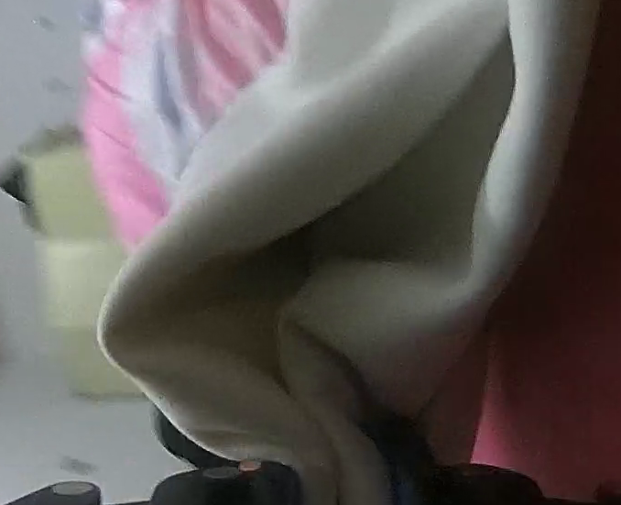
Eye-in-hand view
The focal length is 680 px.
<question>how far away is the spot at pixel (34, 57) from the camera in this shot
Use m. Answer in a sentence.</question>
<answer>The spot at pixel (34, 57) appears at a camera distance of 2.74 meters.</answer>
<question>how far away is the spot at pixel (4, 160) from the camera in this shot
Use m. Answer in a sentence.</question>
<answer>The spot at pixel (4, 160) appears at a camera distance of 2.89 meters.</answer>
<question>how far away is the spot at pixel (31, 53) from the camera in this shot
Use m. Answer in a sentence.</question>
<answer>The spot at pixel (31, 53) appears at a camera distance of 2.74 meters.</answer>
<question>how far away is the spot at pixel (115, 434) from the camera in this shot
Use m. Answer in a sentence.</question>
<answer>The spot at pixel (115, 434) appears at a camera distance of 2.68 meters.</answer>
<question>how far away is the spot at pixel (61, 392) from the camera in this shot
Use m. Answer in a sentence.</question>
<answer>The spot at pixel (61, 392) appears at a camera distance of 3.02 meters.</answer>
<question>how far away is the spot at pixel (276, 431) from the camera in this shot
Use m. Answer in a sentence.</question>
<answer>The spot at pixel (276, 431) appears at a camera distance of 0.11 meters.</answer>
